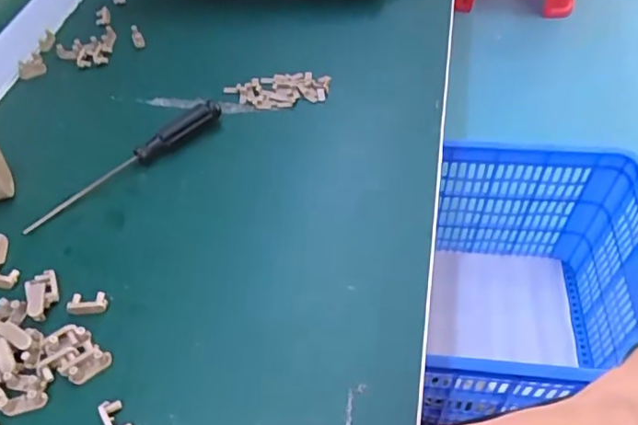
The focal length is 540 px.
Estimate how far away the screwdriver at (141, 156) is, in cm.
31.7
